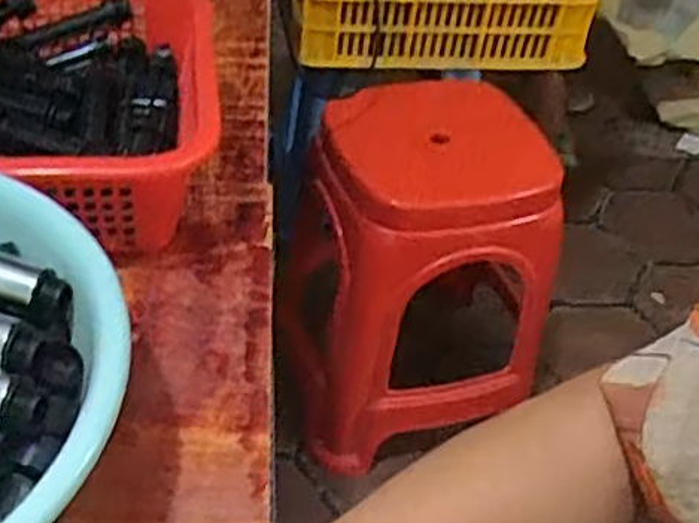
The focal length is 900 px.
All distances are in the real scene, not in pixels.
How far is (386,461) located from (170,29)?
2.459 feet

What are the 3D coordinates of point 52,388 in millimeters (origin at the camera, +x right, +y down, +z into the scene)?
(-137, 59, 404)

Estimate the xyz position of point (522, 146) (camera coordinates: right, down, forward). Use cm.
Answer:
(20.9, -13.8, 114.3)

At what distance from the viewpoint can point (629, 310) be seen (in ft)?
4.974

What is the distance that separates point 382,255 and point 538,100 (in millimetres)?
762

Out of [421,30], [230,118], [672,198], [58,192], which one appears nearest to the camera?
[58,192]

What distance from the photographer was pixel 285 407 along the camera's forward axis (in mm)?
1201

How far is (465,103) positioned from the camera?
118.1 cm

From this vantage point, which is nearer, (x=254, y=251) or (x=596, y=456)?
(x=596, y=456)

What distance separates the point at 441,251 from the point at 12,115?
57.1 cm

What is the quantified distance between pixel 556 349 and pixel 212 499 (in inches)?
44.51

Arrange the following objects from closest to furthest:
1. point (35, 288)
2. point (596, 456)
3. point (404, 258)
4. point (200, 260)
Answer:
point (596, 456), point (35, 288), point (200, 260), point (404, 258)

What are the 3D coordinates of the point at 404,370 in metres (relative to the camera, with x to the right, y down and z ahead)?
(0.071, 0.144, 1.186)

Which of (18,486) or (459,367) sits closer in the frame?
(18,486)

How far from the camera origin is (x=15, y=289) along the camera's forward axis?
42.5 cm

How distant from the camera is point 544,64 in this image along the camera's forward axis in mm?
1271

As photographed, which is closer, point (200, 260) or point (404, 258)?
point (200, 260)

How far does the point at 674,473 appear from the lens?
322 mm

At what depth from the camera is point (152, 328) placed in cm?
53.0

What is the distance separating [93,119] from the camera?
61.1 cm

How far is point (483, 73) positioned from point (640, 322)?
543 mm

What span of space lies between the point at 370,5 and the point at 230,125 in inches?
19.56

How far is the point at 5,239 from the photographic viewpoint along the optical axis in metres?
0.470
